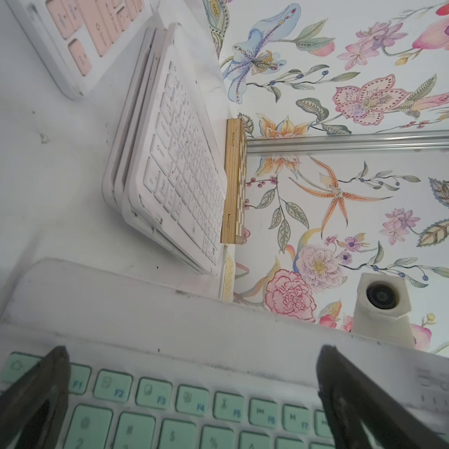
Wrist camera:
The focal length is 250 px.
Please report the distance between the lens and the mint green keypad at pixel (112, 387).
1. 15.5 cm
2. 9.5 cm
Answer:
2. 9.5 cm
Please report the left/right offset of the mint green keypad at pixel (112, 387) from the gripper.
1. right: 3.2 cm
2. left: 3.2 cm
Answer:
2. left: 3.2 cm
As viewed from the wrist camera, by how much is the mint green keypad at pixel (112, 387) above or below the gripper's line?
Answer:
down: 0.8 cm
